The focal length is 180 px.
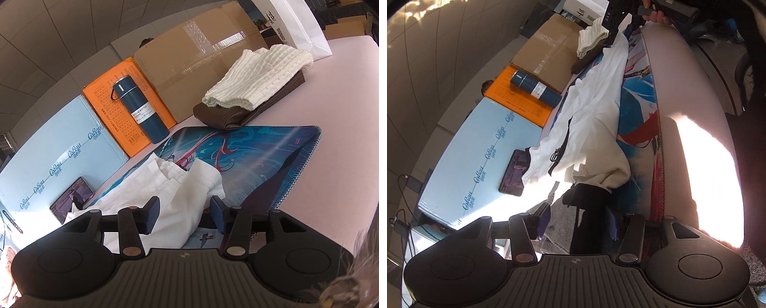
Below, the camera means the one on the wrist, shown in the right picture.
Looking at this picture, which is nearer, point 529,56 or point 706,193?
point 706,193

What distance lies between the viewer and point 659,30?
0.791 feet

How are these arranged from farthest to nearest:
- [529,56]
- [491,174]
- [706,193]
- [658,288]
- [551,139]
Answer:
[529,56]
[491,174]
[551,139]
[706,193]
[658,288]

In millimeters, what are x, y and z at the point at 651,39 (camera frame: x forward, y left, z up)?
(247, -138, 231)

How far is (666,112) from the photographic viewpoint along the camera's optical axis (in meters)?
0.154

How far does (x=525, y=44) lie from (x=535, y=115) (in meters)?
0.360

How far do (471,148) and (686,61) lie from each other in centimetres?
56.8

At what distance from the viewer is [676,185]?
0.378 ft

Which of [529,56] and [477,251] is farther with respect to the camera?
[529,56]

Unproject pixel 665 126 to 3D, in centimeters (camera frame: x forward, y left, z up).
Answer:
(14.8, -8.2, 3.4)

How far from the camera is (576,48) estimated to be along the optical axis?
2.466 feet

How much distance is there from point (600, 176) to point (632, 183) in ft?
0.097

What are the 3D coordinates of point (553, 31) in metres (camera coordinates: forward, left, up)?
(0.693, 0.119, 0.652)

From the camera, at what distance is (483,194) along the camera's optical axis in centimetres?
45.0

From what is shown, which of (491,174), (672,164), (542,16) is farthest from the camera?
(542,16)

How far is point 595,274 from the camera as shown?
5.1 centimetres

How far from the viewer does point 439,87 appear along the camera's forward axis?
8.132ft

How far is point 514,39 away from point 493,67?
5.339ft

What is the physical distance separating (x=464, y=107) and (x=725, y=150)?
15.984 feet

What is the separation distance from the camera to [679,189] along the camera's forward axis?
11.1 centimetres

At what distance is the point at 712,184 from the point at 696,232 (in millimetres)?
45

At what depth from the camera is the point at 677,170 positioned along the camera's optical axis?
120 mm
